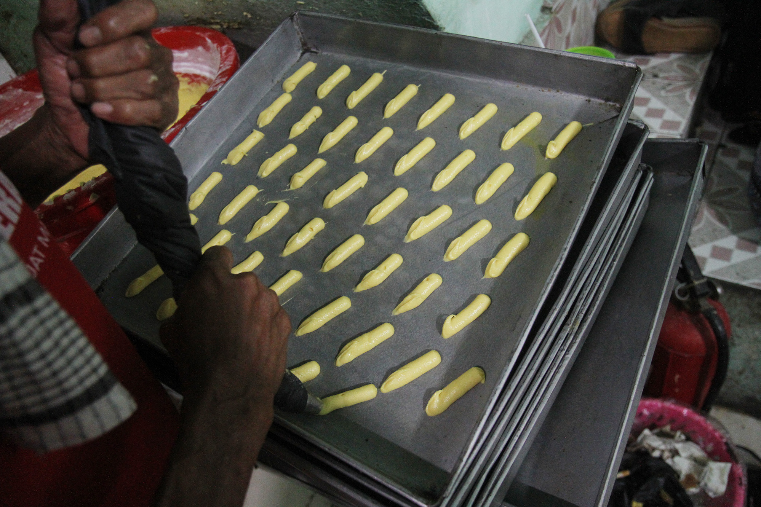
Relative to the camera, the piped dough stick at x=411, y=371 sits at a depth of 63.5 cm.
The depth of point x=308, y=151 is 86.0 cm.
Point x=415, y=374 is at a depth of 63.5 cm.
Taking depth into account, the piped dough stick at x=411, y=371 and point x=336, y=153 are 34.0 cm apart.
Point x=336, y=153 has a depth from the camera of 84.3 cm.
